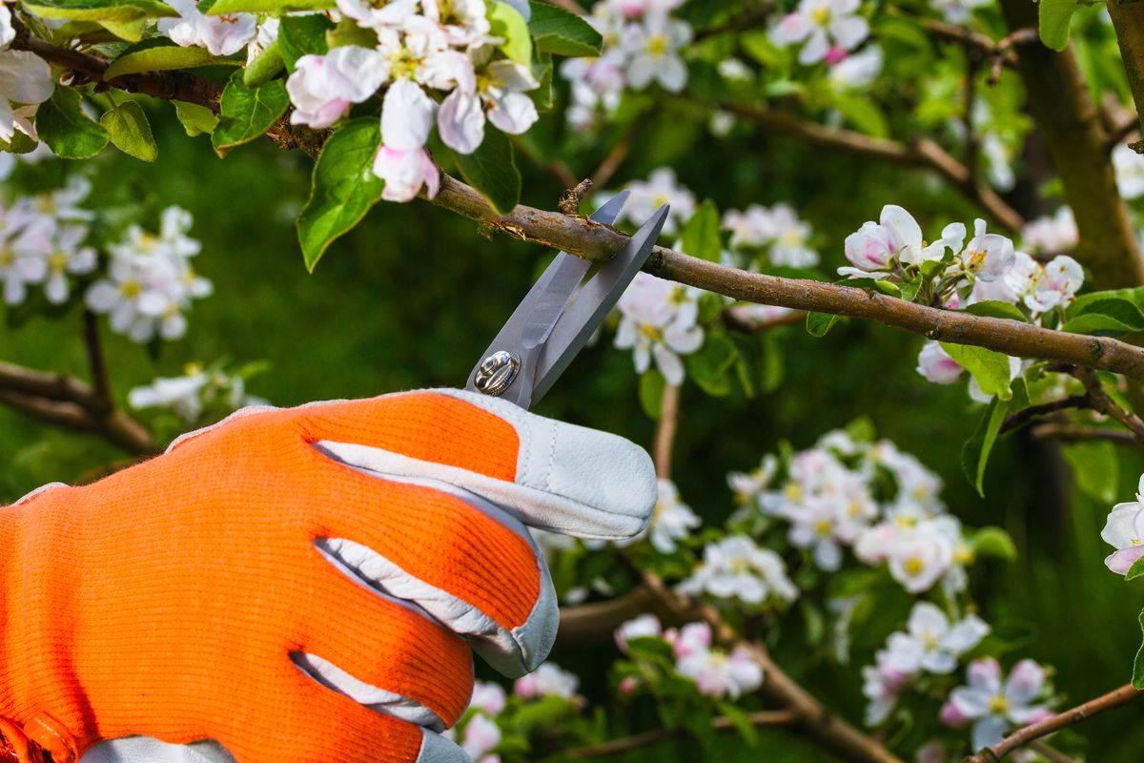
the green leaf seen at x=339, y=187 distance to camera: 45.6 centimeters
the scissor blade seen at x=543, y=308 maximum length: 7.2 centimeters
